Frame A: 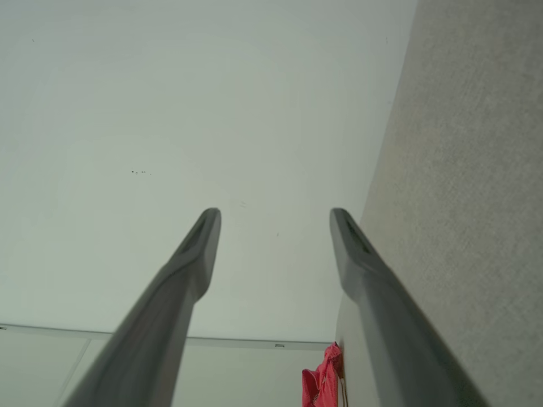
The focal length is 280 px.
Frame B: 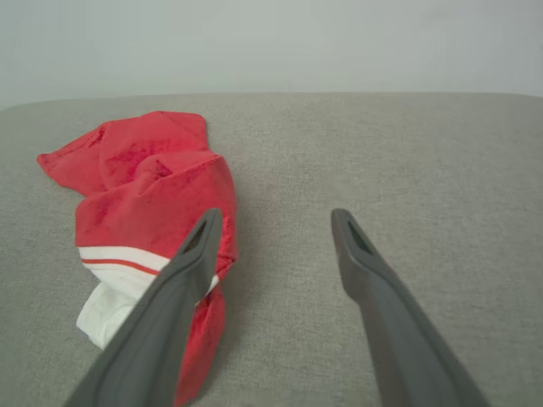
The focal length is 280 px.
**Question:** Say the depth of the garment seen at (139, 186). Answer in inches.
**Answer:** about 7.6 in

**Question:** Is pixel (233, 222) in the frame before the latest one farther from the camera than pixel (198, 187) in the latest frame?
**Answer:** yes

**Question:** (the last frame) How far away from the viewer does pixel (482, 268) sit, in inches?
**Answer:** about 8.2 in

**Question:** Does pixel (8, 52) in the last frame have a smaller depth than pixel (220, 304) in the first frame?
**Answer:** yes

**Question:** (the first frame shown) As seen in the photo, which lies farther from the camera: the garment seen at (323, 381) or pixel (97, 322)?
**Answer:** pixel (97, 322)

